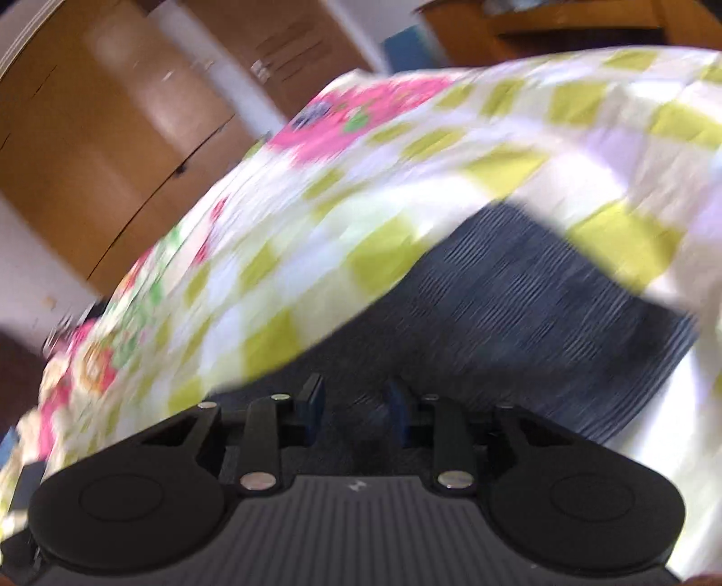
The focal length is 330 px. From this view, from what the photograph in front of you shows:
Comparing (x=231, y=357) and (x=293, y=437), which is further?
(x=231, y=357)

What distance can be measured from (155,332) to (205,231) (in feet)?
0.863

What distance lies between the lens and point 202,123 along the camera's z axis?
1771 mm

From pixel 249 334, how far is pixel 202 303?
164 millimetres

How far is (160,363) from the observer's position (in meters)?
0.386

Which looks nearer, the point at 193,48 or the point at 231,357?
the point at 231,357

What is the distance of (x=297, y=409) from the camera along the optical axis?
9.3 cm

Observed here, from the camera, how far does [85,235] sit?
1.798 m

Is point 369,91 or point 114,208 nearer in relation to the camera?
point 369,91

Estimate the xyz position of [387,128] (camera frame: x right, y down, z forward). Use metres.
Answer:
(0.046, -0.242, 0.423)

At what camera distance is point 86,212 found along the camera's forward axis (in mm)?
1729

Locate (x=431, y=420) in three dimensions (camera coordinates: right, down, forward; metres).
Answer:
(0.021, 0.032, 0.086)

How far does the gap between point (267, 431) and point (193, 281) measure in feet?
1.438

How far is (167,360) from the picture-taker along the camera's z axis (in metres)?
0.380

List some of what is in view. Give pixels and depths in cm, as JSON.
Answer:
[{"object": "pants", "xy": [532, 315], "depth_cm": 14.0}, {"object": "bed cover", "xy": [315, 216], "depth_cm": 30.6}]

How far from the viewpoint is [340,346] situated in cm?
20.5

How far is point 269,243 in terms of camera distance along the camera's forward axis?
342 mm

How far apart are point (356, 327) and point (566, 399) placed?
13.0 cm
